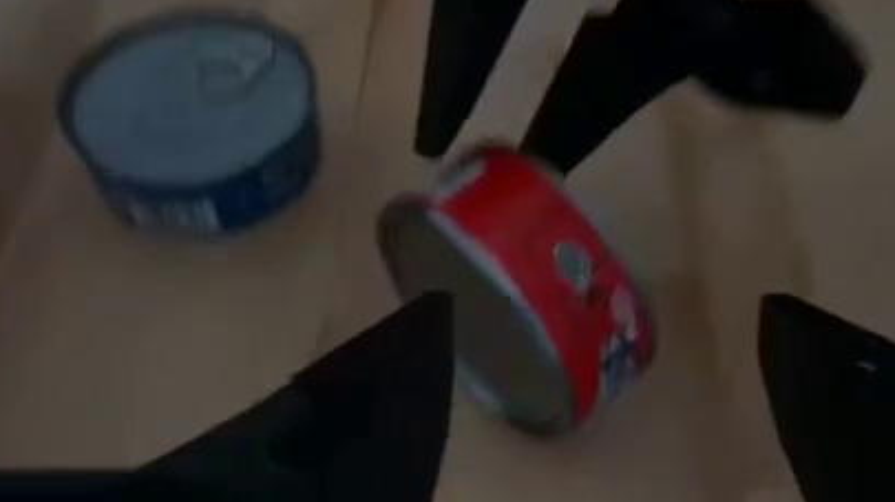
Moving straight along its axis, the tool tip reaches the level of the blue-labelled tin at <188, 122> after 0.142 metres.
The side-to-side move that centers the gripper on the blue-labelled tin at <188, 122> is 0.134 metres left.
